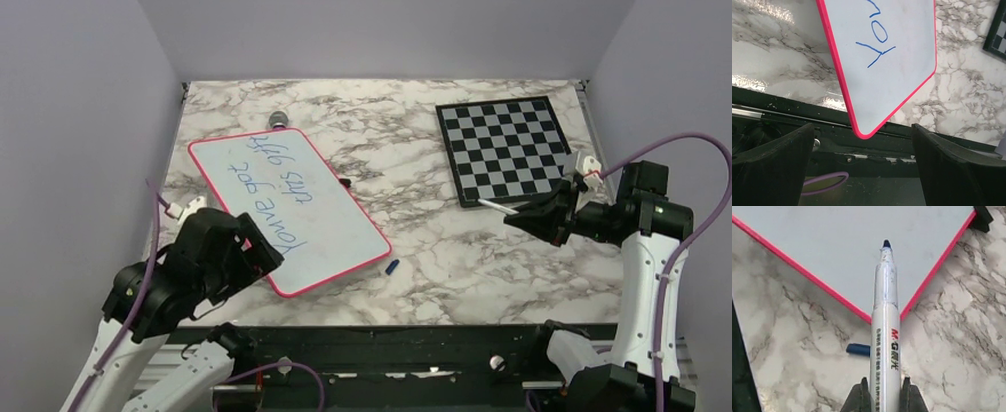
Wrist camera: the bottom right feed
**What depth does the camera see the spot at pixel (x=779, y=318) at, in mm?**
520 millimetres

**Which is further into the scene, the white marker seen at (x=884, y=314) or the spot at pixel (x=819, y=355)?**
the spot at pixel (x=819, y=355)

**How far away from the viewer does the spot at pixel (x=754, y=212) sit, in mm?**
457 millimetres

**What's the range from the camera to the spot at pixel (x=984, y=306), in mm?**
484 millimetres

